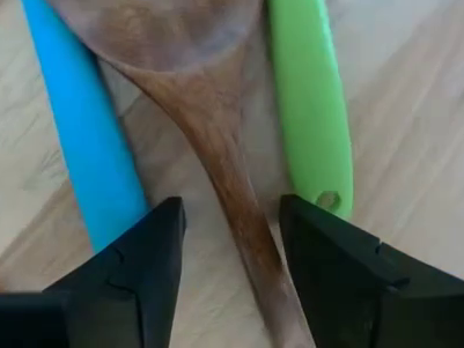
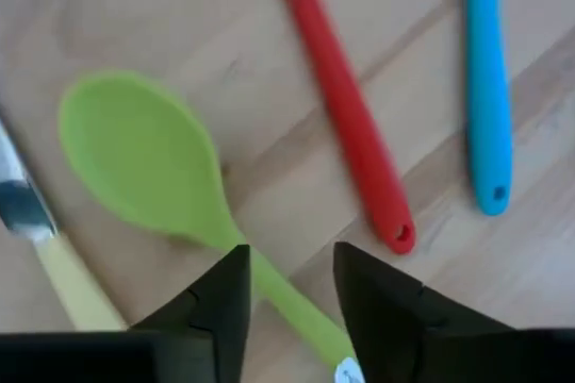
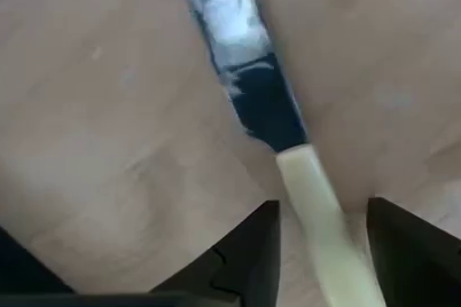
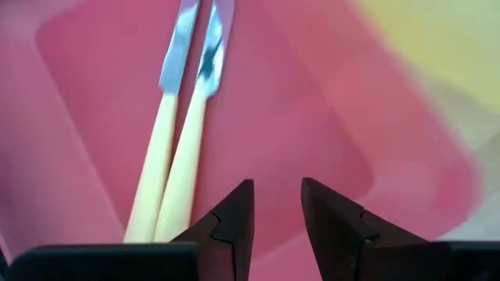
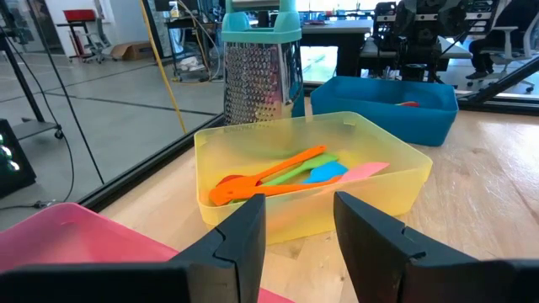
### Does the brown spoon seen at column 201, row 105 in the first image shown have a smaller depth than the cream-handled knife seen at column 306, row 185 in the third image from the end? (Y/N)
Y.

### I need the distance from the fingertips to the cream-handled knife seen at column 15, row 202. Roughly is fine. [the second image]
10 cm.

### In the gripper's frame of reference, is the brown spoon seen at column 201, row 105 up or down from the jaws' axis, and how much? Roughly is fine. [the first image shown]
3 cm up.

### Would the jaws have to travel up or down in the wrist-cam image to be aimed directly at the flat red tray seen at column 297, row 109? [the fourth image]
Up.

